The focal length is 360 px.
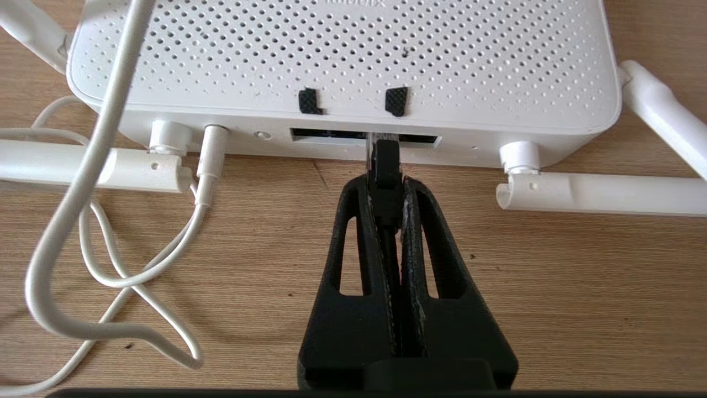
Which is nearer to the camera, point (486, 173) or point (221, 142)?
point (221, 142)

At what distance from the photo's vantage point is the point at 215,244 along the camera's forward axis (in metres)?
0.139

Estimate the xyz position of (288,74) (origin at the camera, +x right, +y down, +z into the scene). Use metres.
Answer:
(-0.022, -0.046, 0.126)

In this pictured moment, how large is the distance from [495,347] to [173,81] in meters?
0.127

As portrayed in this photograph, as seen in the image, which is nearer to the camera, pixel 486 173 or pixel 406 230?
pixel 406 230

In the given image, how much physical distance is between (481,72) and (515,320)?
0.304 feet

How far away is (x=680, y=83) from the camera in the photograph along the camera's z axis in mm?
164

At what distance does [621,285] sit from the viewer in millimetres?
136

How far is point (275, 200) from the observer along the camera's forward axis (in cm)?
14.5

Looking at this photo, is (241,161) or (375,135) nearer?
(375,135)

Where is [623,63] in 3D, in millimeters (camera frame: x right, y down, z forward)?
(111, -58, 145)

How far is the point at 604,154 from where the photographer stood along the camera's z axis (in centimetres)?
15.8

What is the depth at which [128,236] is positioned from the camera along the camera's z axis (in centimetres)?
14.0

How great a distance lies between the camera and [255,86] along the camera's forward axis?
4.90 inches

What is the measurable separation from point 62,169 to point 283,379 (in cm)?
10.6

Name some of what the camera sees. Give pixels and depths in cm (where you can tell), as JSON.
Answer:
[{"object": "router", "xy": [342, 61], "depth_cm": 13.0}, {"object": "ethernet cable", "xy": [385, 166]}]

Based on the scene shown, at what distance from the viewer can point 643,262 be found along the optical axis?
0.139 m

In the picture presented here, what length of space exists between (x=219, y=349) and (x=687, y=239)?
18.6 centimetres
